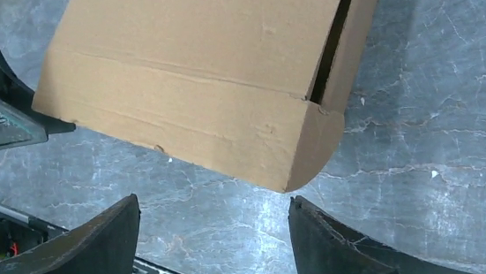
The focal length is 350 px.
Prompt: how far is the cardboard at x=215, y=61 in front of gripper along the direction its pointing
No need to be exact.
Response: approximately 5 in

